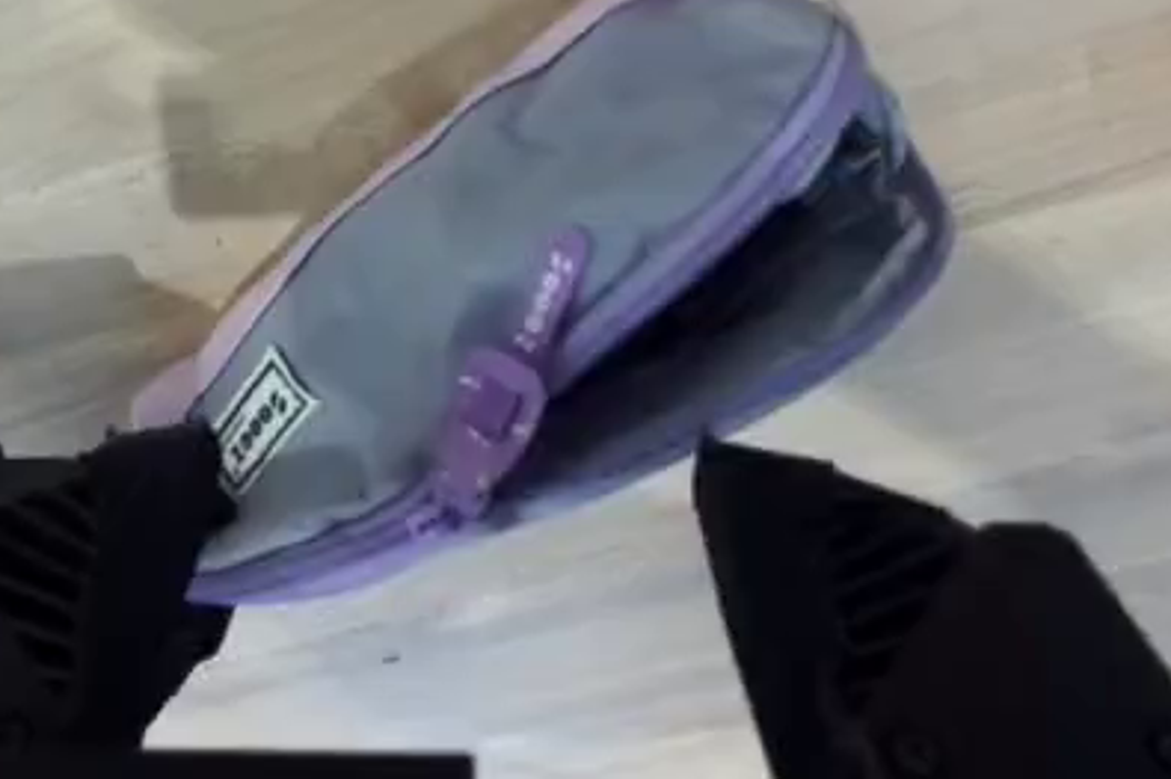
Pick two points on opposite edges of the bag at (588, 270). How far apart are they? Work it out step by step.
True span ≈ 17.7 cm
Endpoints: (237, 519), (869, 73)
Span in the image = √((869 - 237)² + (519 - 73)²) = 774 px
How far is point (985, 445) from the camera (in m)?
0.351
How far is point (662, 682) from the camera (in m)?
0.409
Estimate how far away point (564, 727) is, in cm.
42.2
